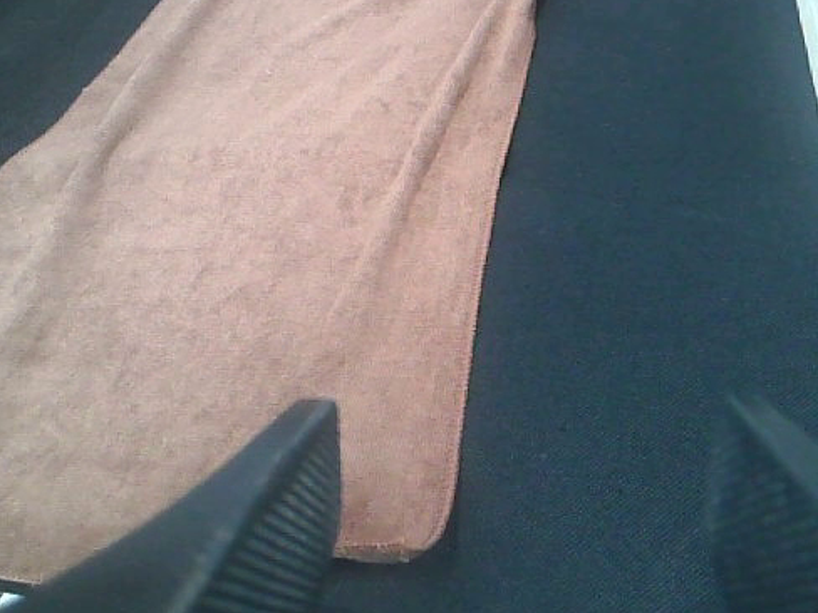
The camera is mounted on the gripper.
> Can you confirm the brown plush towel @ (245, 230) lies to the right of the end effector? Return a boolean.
false
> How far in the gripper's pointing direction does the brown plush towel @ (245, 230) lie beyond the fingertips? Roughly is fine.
The brown plush towel @ (245, 230) is 14in ahead.
